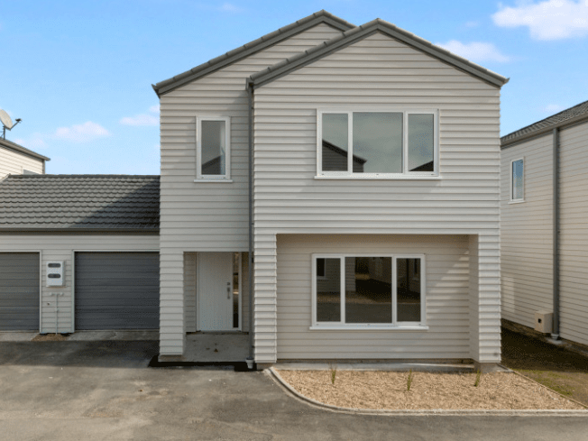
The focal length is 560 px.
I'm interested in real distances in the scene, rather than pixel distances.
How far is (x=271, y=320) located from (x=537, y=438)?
5359 mm

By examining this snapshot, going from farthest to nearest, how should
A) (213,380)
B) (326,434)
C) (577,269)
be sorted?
(577,269) > (213,380) > (326,434)

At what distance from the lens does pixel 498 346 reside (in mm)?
12522

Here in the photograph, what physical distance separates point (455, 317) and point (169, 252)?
21.3 feet

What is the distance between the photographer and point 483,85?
12.2 m

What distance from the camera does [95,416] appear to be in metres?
9.23

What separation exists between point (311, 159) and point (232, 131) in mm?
2151

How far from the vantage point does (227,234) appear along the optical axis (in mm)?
12844

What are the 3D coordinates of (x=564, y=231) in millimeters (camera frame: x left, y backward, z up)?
(-7260, -15918, -244)

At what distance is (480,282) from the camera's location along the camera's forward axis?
12333 millimetres

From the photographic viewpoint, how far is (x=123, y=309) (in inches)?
626

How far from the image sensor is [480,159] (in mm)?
12300

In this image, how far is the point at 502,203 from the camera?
19.2m

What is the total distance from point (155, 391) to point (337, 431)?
365 cm

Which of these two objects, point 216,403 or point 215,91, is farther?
point 215,91

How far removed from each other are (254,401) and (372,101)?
648 cm

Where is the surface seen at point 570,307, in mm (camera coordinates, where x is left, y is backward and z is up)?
(-7190, -15605, -2214)

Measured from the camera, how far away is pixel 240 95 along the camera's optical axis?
42.7 ft

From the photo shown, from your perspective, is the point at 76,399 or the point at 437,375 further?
the point at 437,375

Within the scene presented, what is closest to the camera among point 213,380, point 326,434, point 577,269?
point 326,434

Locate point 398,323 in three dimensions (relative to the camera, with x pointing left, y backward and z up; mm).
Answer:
(-2253, -12794, -2222)

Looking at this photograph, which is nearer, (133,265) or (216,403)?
(216,403)

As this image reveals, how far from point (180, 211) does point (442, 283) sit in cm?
604
